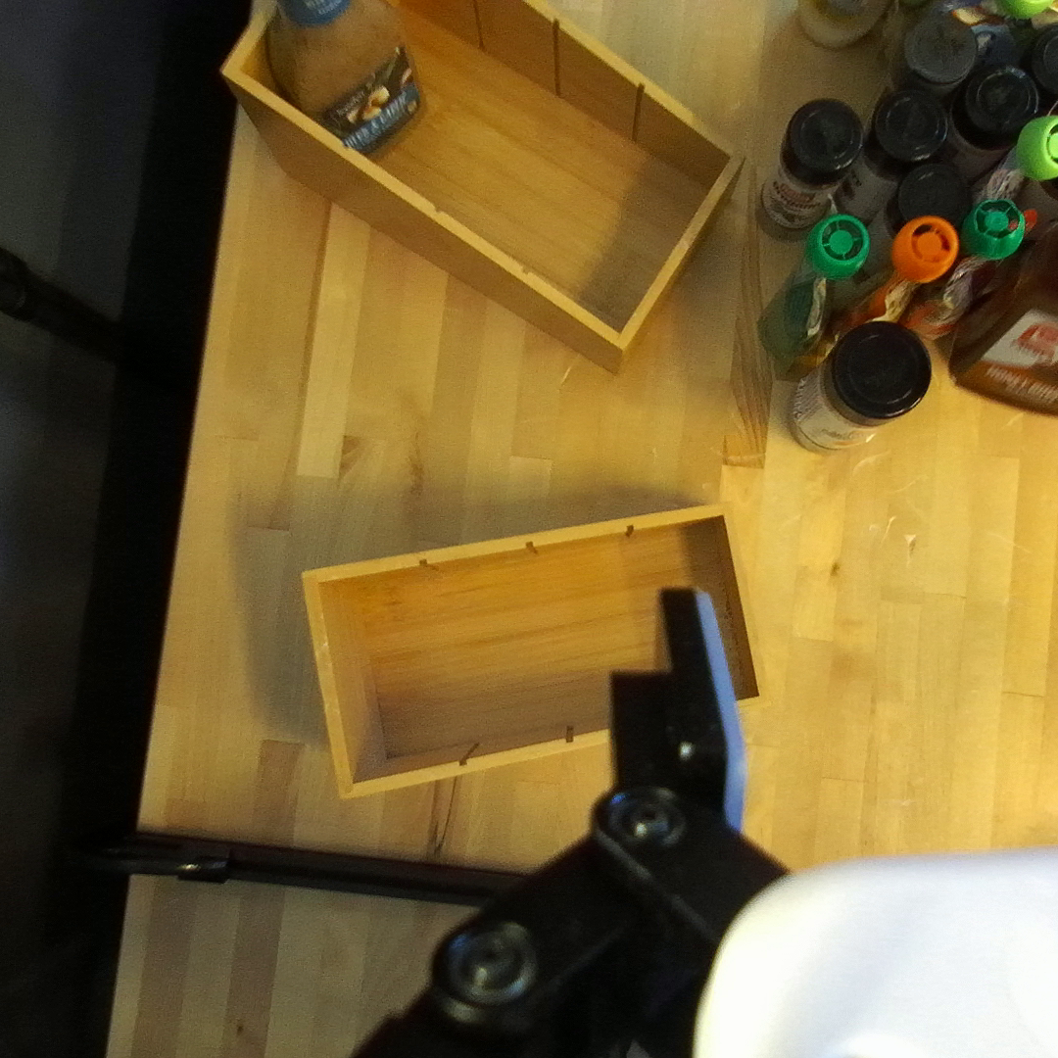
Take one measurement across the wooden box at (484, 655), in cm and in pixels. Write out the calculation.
Real span ≈ 26.2 cm
Edge pixels: (320, 685), (742, 610)
Span in pixels = √((742 - 320)² + (685 - 610)²) = 429 px
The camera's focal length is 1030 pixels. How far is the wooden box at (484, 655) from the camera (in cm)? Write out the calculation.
Distance from the camera = focal length · real span / span in pixels = 1030 · 26.2 / 429 = 62.9 cm
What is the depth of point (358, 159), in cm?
59.0
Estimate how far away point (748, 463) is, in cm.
68.6
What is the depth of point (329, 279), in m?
0.696
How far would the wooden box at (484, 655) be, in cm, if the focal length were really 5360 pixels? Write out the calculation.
Distance from the camera = focal length · real span / span in pixels = 5360 · 26.2 / 429 = 327.3 cm
